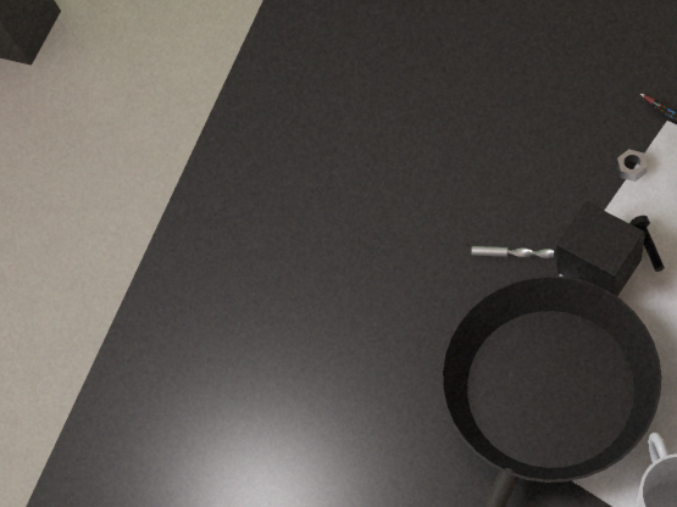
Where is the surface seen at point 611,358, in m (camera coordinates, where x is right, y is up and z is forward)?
(0.309, -0.119, 1.301)

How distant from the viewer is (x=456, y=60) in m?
1.52

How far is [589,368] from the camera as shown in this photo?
1.30m

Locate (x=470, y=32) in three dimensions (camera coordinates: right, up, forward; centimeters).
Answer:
(17.5, 29.4, 153.8)

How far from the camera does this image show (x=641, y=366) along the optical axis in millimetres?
1275

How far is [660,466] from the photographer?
1.16 metres

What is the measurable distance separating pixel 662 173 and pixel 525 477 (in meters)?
0.42

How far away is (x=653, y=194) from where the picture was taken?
54.53 inches

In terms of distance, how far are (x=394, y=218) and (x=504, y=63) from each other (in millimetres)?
261

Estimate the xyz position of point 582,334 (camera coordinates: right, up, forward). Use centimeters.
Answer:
(27.9, -9.3, 132.0)

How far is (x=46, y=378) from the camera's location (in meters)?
2.19

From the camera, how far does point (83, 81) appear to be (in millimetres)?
2487

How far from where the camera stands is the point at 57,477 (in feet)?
4.49

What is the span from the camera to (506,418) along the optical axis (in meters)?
1.29
